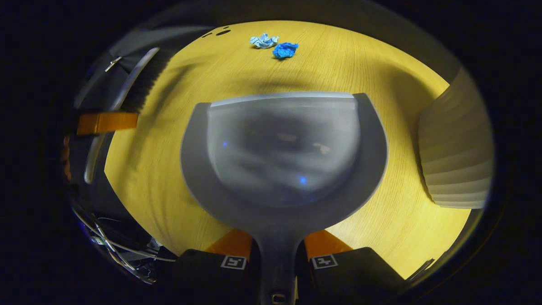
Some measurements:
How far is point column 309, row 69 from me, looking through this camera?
17.6 centimetres.
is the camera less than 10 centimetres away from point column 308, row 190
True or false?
False.
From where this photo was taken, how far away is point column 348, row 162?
13.8 centimetres.
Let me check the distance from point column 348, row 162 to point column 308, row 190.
5.4 centimetres.
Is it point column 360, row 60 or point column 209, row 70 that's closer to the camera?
Point column 360, row 60.
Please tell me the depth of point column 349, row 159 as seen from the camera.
13.8 centimetres.
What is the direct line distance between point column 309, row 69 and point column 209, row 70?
18.2 centimetres.
